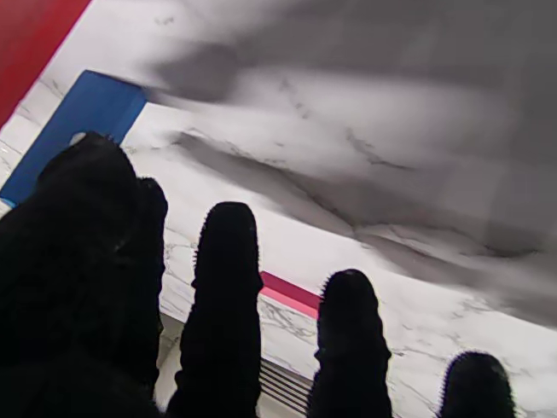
- Let me know whether the red domino at (3, 58) is farther from the camera than 200 mm. (Y/N)
- N.
- Let me know whether the surface at (397, 293) is farther from the camera than 85 mm. (Y/N)
- Y.
- Let me know whether the surface at (530, 363) is farther from the camera than 100 mm. (Y/N)
- Y.
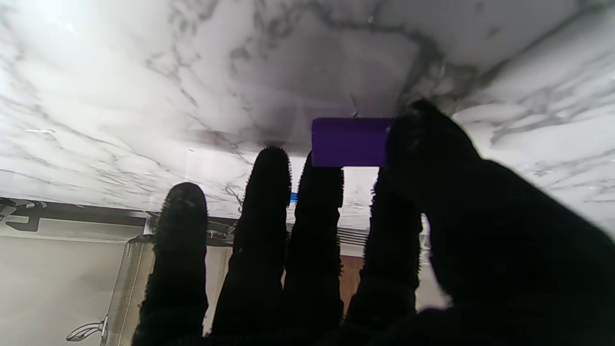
- Let me know whether the purple domino at (348, 142) is farther from the camera than 50 mm. (Y/N)
- Y.
- Let me know whether the surface at (271, 112) is farther from the camera than 51 mm. (Y/N)
- Y.
- Let me know whether the surface at (88, 163) is farther from the camera than 100 mm. (Y/N)
- Y.
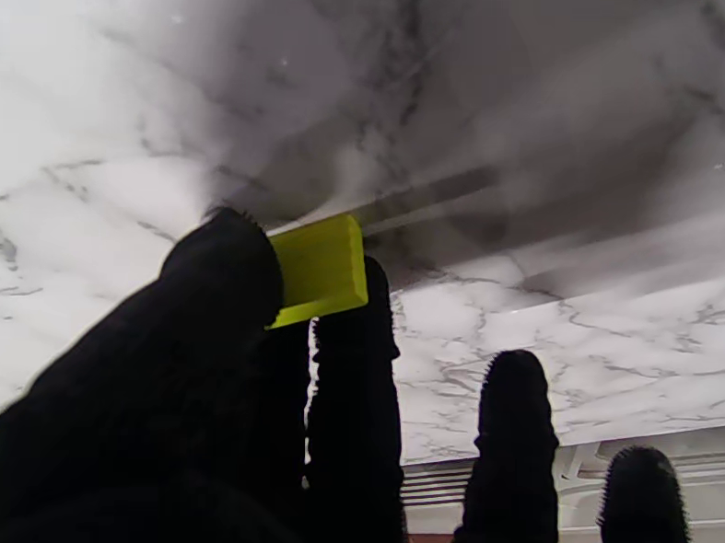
- Let me know whether the yellow domino at (321, 271) is farther from the camera than 50 mm. (Y/N)
- Y.
- Let me know whether the surface at (252, 239) is farther from the camera than 50 mm. (Y/N)
- Y.
- Let me know whether the surface at (616, 171) is farther from the camera than 50 mm. (Y/N)
- Y.
